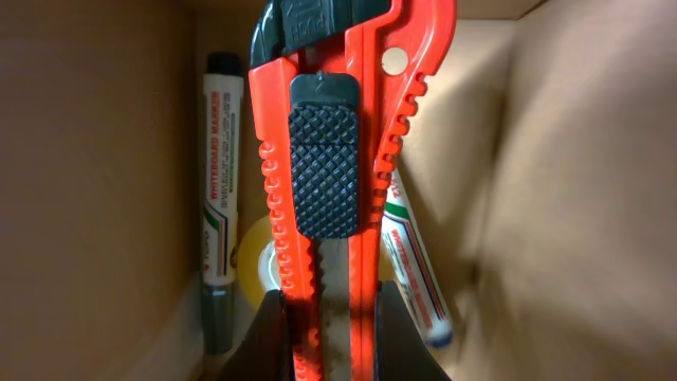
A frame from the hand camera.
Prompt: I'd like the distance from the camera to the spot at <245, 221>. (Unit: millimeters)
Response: 161

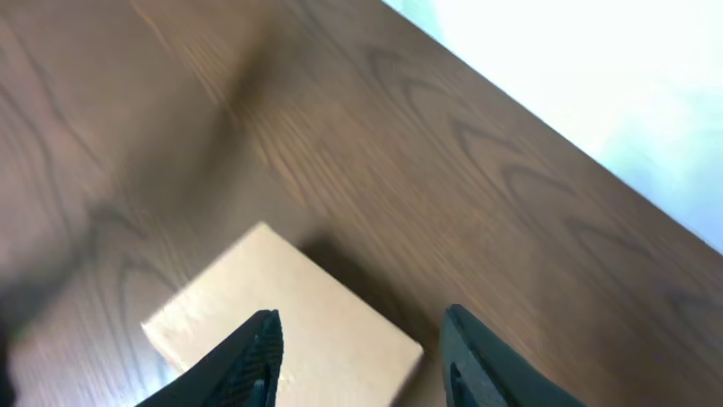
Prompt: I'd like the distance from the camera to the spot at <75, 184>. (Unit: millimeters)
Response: 503

